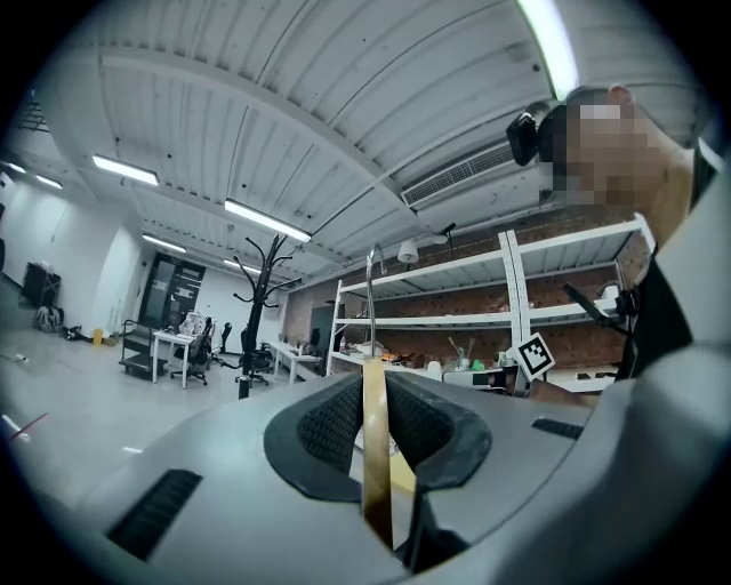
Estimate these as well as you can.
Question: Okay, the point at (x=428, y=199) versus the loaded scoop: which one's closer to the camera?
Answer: Not in the image.

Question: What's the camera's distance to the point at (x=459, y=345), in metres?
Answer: 1.63 m.

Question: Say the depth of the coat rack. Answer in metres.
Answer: 0.78 m.

